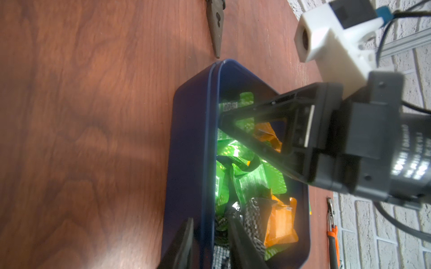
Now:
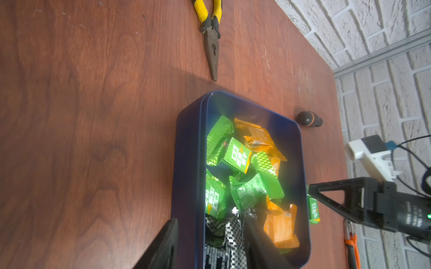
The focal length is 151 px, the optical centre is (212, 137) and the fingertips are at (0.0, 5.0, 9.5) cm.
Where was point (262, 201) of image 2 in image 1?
[264, 195]
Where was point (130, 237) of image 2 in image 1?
[112, 242]
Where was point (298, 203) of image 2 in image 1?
[298, 197]
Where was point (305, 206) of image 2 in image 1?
[306, 200]
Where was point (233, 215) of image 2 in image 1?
[234, 209]
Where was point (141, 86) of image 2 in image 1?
[130, 48]
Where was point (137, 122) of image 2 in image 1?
[124, 94]
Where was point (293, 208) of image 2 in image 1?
[293, 201]
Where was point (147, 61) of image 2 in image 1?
[139, 19]
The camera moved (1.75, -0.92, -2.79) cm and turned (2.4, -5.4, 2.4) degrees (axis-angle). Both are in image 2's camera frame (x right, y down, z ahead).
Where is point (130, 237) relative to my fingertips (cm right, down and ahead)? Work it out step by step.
In image 1: (112, 242)
Lens distortion: small, but non-square pixels can throw off triangulation
Depth: about 13.5 cm
Right of the camera: about -7.4 cm
Down from the camera: about 8.4 cm
Offset = (right, down, depth) - fingertips = (-7.4, 8.4, 13.5) - (0.0, 5.0, 9.5) = (-7.4, 3.4, 4.0) cm
Between the fingers? no
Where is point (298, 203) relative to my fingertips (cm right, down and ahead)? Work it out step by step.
In image 1: (298, 197)
Lens distortion: small
With the camera's turn undone = (298, 197) rotated by (-2.4, 5.4, -2.4) degrees = (323, 204)
Parallax in x = 323 - 298 = 25 px
Pixels from centre = 323 - 212 = 111 px
Depth = (focal length * move right - pixels from centre * move ahead) / parallax = (151 * 1.75 - 111 * (-2.79)) / 25 = (264.25 - (-309.69)) / 25 = 573.94 / 25 = 23.0 cm
Right of the camera: about 13.2 cm
Down from the camera: about 9.4 cm
Offset = (right, down, depth) - fingertips = (13.2, 9.4, 23.0) - (0.0, 5.0, 9.5) = (13.2, 4.4, 13.5) cm
Between the fingers? no
